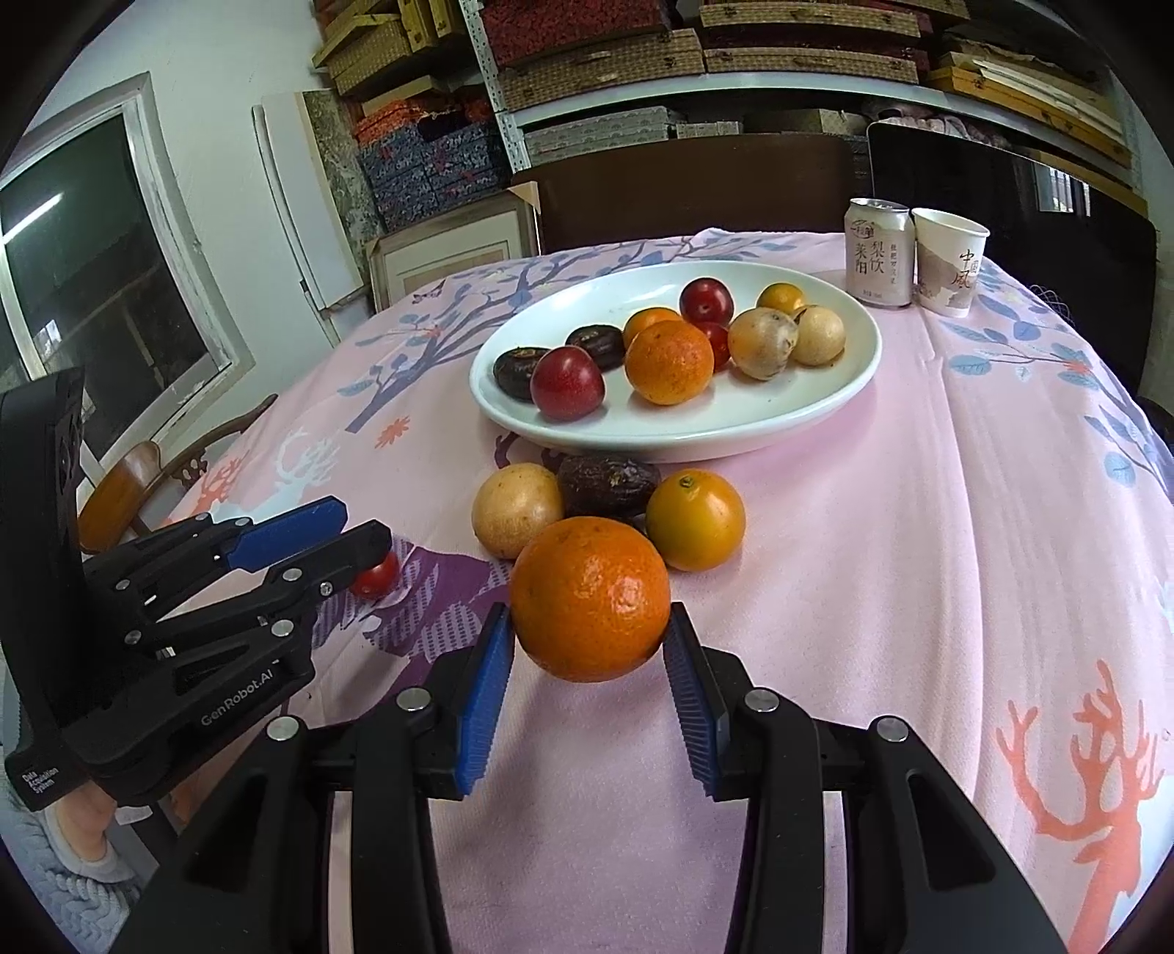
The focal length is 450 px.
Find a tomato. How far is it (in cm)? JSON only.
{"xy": [376, 581], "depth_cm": 18.8}
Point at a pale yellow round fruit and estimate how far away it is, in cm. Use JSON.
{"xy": [519, 501], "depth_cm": 18.5}
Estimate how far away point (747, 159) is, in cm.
80.5
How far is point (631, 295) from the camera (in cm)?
35.5
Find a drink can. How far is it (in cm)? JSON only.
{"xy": [878, 230], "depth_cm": 25.9}
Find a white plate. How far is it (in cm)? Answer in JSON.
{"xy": [650, 439], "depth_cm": 17.8}
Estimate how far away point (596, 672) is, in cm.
10.5
